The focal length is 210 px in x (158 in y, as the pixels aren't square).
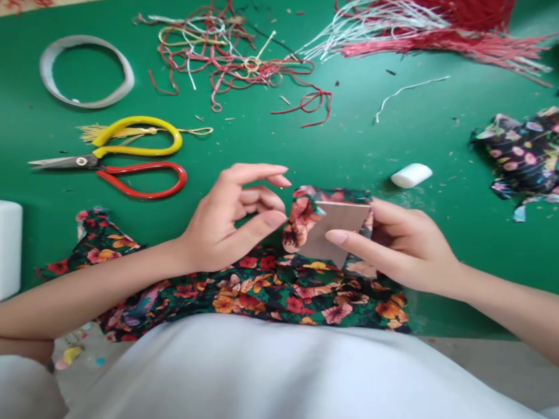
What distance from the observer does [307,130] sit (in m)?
0.20

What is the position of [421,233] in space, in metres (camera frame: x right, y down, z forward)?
(0.093, 0.021, 0.160)

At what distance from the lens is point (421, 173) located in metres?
0.20

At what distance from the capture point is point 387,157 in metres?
0.21

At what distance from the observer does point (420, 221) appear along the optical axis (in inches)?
6.37

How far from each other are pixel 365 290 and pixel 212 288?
159mm

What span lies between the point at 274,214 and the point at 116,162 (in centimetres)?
18.3

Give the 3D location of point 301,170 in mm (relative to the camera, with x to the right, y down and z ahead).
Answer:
(19, -50, 207)

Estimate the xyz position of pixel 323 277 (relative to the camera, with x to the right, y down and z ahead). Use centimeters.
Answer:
(4.0, 8.8, 22.2)

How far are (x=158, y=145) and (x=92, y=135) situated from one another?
0.225 feet

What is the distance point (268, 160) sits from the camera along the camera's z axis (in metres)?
0.20

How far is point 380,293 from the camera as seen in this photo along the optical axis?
0.24 m

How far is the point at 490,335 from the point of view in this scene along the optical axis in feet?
0.89

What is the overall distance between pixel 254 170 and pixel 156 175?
125 millimetres

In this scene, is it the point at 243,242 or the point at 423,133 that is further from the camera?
the point at 423,133

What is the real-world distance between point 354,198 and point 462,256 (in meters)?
0.16

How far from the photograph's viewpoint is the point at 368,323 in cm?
24.0

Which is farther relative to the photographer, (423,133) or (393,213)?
(423,133)

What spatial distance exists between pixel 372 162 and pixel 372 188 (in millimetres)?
31

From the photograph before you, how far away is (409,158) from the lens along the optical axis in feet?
0.69
